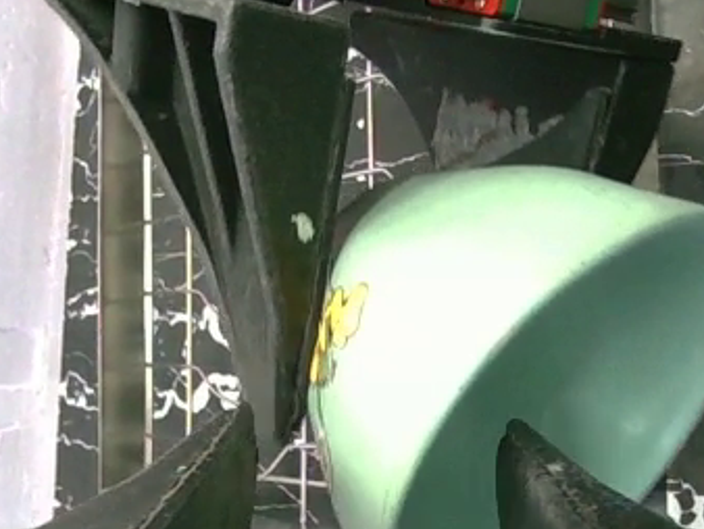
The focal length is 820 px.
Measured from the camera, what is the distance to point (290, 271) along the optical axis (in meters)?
0.140

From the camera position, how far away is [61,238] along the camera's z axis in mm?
608

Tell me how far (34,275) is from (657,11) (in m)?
0.469

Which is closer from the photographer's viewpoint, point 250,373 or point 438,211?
point 438,211

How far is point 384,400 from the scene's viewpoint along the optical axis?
120 mm

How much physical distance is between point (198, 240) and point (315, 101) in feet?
0.166

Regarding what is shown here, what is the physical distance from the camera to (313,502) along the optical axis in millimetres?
408

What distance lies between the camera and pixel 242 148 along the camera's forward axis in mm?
129

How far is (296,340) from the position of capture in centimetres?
14.6

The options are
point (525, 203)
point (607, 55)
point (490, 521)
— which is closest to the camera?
point (525, 203)

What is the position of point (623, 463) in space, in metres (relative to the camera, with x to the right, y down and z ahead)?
(0.057, 0.042, 0.166)

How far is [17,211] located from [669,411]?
534 mm

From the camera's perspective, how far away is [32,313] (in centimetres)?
60.7

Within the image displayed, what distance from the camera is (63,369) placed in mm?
596

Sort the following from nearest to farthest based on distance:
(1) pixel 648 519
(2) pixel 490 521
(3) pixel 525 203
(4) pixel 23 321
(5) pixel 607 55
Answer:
(1) pixel 648 519 → (3) pixel 525 203 → (2) pixel 490 521 → (5) pixel 607 55 → (4) pixel 23 321

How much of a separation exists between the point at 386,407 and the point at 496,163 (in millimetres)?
94

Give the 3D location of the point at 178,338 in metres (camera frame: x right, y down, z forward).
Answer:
(-0.105, 0.045, 0.499)

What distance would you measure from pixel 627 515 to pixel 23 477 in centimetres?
58.7

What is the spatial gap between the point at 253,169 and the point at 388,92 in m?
0.276

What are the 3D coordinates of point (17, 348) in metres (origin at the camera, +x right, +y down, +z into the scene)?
(-0.244, 0.062, 0.600)

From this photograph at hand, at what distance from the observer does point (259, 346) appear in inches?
5.97

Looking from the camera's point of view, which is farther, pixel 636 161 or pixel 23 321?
pixel 23 321
